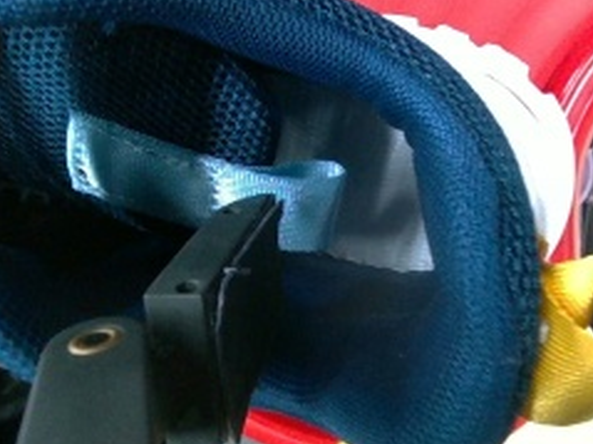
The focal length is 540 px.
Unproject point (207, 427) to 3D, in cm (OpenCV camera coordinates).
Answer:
(-1.2, 2.8, 7.8)

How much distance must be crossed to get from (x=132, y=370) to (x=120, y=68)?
0.189 ft

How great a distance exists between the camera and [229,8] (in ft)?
0.34

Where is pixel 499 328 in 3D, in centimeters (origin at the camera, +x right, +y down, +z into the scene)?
(2.8, 1.5, 7.1)

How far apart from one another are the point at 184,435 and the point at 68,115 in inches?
2.44

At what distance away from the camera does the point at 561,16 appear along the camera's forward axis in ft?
0.49

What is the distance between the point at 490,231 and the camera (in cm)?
7.2

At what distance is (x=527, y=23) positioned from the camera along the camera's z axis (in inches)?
6.04

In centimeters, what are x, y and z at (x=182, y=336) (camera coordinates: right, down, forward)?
(-1.4, 1.5, 7.4)

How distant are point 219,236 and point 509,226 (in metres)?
0.04

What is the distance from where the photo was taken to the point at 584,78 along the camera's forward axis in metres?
0.14

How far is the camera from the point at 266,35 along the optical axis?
97mm

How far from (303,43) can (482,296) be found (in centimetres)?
4.7

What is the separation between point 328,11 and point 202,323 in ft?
0.16

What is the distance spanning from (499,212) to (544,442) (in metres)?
0.47

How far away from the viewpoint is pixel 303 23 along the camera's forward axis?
0.09 metres

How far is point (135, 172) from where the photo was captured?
0.12 meters

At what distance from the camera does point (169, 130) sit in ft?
0.37
